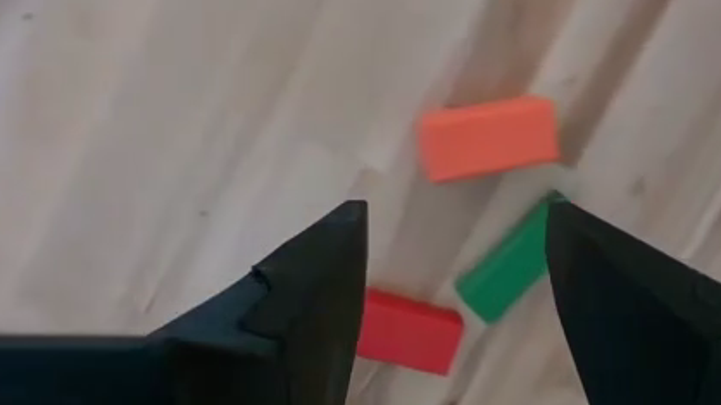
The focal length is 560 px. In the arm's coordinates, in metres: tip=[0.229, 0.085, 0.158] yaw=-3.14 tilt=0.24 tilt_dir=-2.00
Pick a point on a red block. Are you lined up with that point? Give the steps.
Red block: at (411, 331)
Where the gripper would land: (403, 125)
Gap right in the image ≈ 0.003 m
Gap up in the image ≈ -0.107 m
Image right, in the arm's axes = (cos(yaw), sin(yaw)) = (cos(-3.14), sin(-3.14)) = (-1.000, -0.002)
Image up, in the arm's axes = (-sin(yaw), cos(yaw)) = (0.002, -1.000)
Move = gap right · image right + gap up · image up = 0.003 · (-1.000, -0.002) + (-0.107) · (0.002, -1.000) = (-0.003, 0.107) m
Goal = tip + move = (0.229, 0.085) + (-0.003, 0.107) = (0.226, 0.192) m
Length of the move = √((-0.003)² + 0.107²) = 0.107 m
Lined up (within 0.02 m)? 0.107 ≥ 0.02, so no
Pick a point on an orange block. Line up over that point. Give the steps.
Orange block: at (489, 138)
Where the gripper would land: (403, 125)
Gap right in the image ≈ 0.038 m
Gap up in the image ≈ -0.003 m
Image right, in the arm's axes = (cos(yaw), sin(yaw)) = (cos(-3.14), sin(-3.14)) = (-1.000, -0.002)
Image up, in the arm's axes = (-sin(yaw), cos(yaw)) = (0.002, -1.000)
Move = gap right · image right + gap up · image up = 0.038 · (-1.000, -0.002) + (-0.003) · (0.002, -1.000) = (-0.038, 0.003) m
Goal = tip + move = (0.229, 0.085) + (-0.038, 0.003) = (0.191, 0.088) m
Length of the move = √((-0.038)² + 0.003²) = 0.038 m
Lined up already (within 0.02 m)? 0.038 ≥ 0.02, so no
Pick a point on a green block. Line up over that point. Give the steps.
Green block: at (506, 271)
Where the gripper would land: (403, 125)
Gap right in the image ≈ 0.052 m
Gap up in the image ≈ -0.075 m
Image right, in the arm's axes = (cos(yaw), sin(yaw)) = (cos(-3.14), sin(-3.14)) = (-1.000, -0.002)
Image up, in the arm's axes = (-sin(yaw), cos(yaw)) = (0.002, -1.000)
Move = gap right · image right + gap up · image up = 0.052 · (-1.000, -0.002) + (-0.075) · (0.002, -1.000) = (-0.052, 0.075) m
Goal = tip + move = (0.229, 0.085) + (-0.052, 0.075) = (0.177, 0.160) m
Length of the move = √((-0.052)² + 0.075²) = 0.091 m
Lined up already (within 0.02 m)? 0.091 ≥ 0.02, so no
